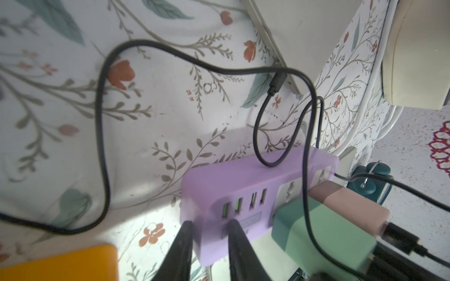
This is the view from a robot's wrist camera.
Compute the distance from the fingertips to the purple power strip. 25 mm from the fingertips.
